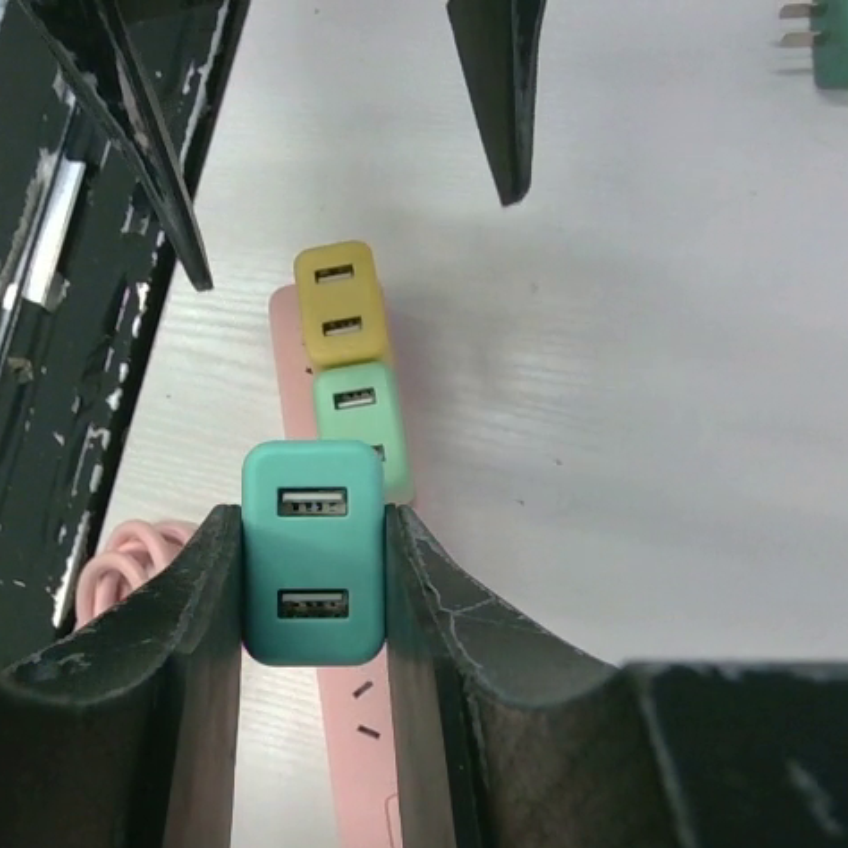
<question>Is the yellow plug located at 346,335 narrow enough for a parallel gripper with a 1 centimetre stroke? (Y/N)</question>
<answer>N.</answer>
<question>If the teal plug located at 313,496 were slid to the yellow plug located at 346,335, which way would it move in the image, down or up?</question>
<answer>Up.</answer>
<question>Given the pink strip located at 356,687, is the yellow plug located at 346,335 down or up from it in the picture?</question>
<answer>Up.</answer>
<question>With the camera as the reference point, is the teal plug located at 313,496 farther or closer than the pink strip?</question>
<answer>Closer.</answer>
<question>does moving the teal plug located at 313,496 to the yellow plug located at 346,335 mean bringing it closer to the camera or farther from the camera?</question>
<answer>Farther.</answer>
